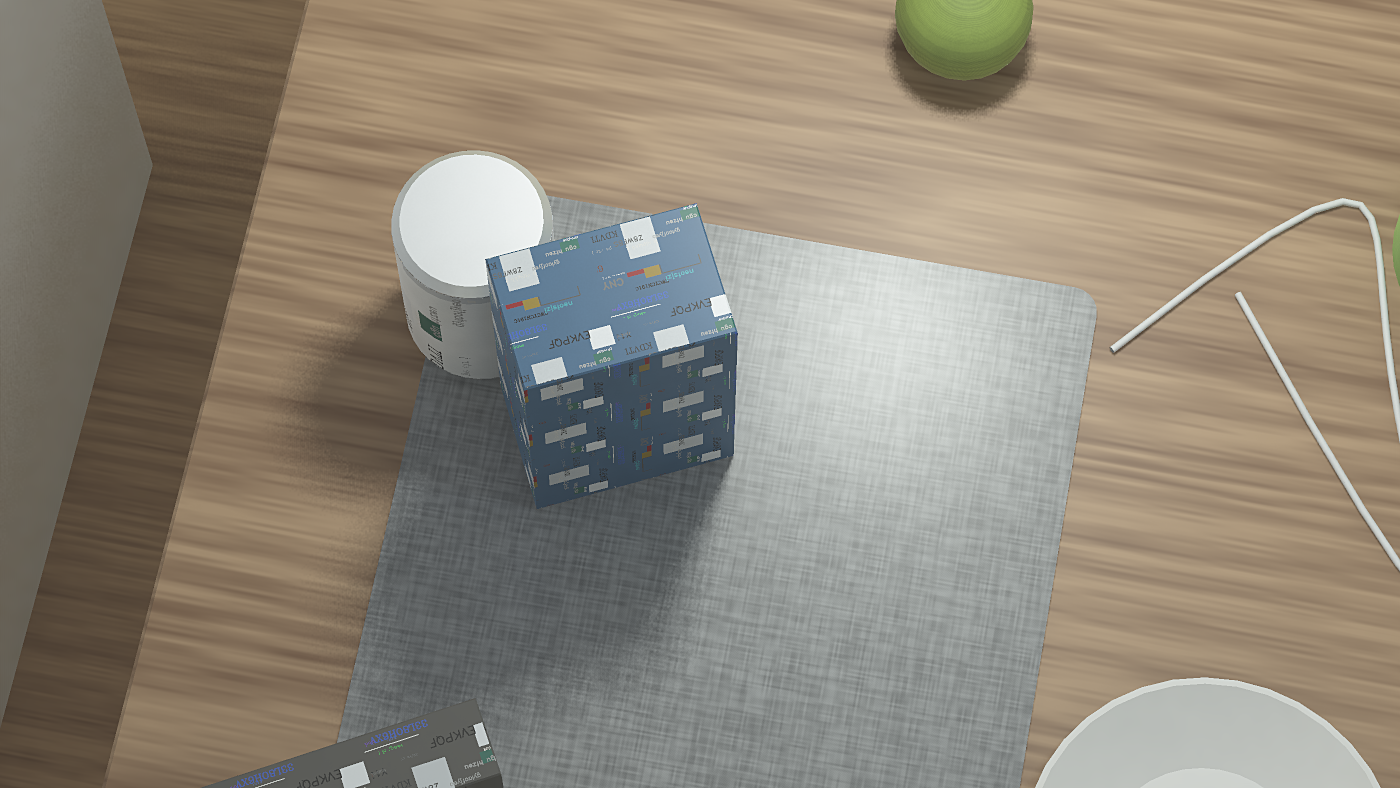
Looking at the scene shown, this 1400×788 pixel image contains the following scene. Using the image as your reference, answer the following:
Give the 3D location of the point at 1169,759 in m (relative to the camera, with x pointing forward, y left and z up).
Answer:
(1.791, -0.217, -0.169)

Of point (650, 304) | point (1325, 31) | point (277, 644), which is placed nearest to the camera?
point (650, 304)

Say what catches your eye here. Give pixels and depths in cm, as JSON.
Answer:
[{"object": "can", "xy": [454, 249], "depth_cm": 176.8}]

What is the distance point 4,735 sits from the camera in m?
2.554

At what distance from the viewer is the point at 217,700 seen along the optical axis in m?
1.807

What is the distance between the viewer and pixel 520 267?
1713mm

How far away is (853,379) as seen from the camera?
1.864m

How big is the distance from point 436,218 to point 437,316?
49 millimetres

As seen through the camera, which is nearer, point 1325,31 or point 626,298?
point 626,298

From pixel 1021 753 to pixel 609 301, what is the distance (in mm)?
295

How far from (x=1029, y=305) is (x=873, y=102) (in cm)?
13.2

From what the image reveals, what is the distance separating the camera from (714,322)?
1.703m

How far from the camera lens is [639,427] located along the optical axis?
1.776 metres

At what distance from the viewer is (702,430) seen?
1.804 meters

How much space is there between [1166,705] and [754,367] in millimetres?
258

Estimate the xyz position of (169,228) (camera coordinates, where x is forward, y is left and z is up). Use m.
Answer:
(2.685, 0.368, 0.115)

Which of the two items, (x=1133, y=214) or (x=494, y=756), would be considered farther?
(x=1133, y=214)

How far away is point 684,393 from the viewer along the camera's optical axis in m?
1.753
